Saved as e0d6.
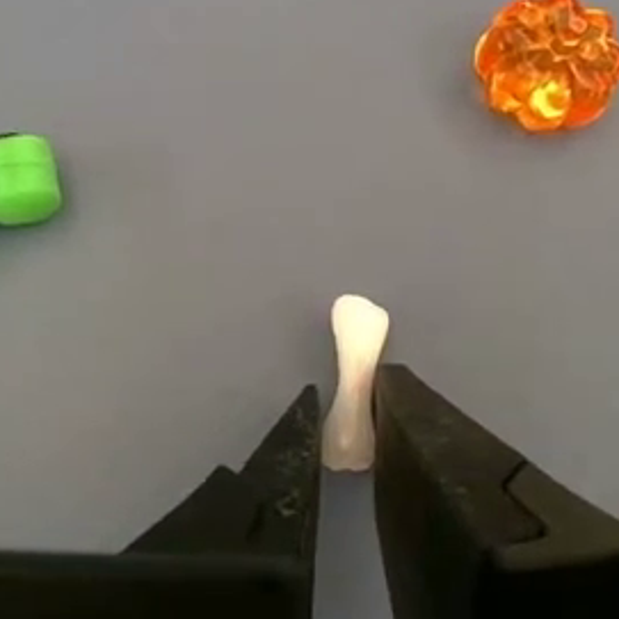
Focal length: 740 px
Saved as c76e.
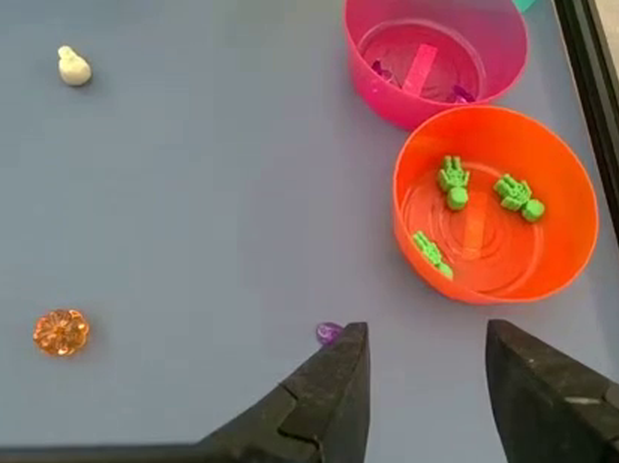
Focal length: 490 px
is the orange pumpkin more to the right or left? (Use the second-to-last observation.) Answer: right
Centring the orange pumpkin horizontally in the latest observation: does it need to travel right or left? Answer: right
